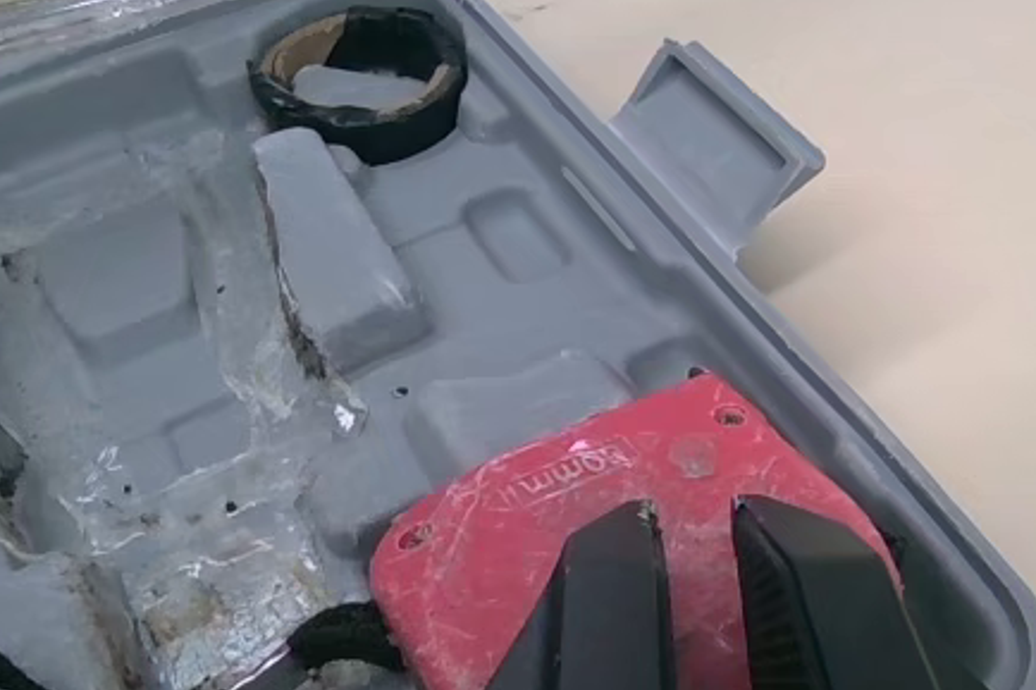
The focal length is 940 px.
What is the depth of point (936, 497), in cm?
12.3
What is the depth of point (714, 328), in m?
0.150
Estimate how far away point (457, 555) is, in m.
0.109
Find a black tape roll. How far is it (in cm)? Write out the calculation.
Location: (399, 41)
Endpoints: (251, 85), (464, 85)
Size in the image = 464 - 251 = 213 px
Physical size ≈ 4.4 cm
Depth = focal length · physical size / size in the image = 940 · 4.4 / 213 = 19.4 cm
